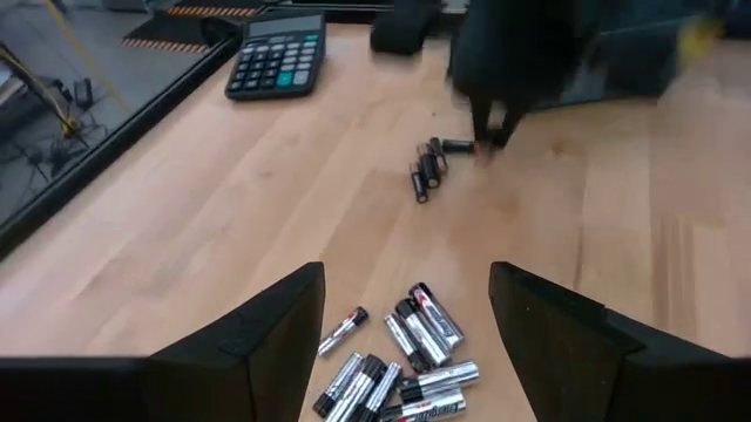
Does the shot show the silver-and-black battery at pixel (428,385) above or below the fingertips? below
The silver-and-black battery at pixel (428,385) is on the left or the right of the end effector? right
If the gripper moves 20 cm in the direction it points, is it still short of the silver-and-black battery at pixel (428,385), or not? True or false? false
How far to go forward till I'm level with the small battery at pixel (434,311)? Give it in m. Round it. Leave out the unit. 0.12
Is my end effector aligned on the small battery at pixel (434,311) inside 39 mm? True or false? false
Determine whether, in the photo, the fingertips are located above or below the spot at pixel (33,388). above
